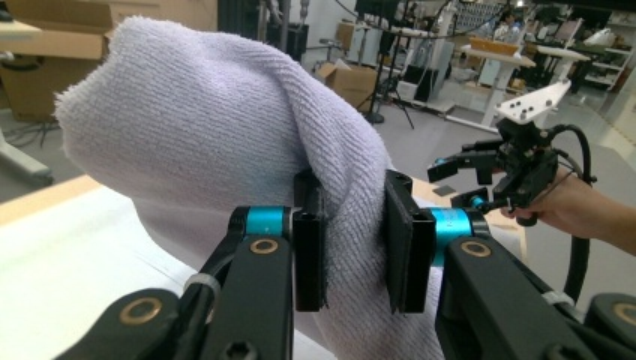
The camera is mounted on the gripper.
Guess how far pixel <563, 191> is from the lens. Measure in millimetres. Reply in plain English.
The z-distance from the camera to pixel <563, 191> is 355 mm.

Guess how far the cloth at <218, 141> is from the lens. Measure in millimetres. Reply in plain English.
The z-distance from the camera to the cloth at <218, 141> is 95 mm.

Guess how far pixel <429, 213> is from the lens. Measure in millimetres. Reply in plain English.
The z-distance from the camera to pixel <429, 213> is 79 mm.

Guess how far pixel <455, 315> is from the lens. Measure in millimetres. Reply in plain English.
The z-distance from the camera to pixel <455, 315> is 73 mm.

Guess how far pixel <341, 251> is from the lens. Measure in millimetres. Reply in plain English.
The z-distance from the camera to pixel <341, 251> is 88 mm.

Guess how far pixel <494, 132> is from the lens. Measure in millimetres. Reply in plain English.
The z-distance from the camera to pixel <494, 132> is 3056 mm.

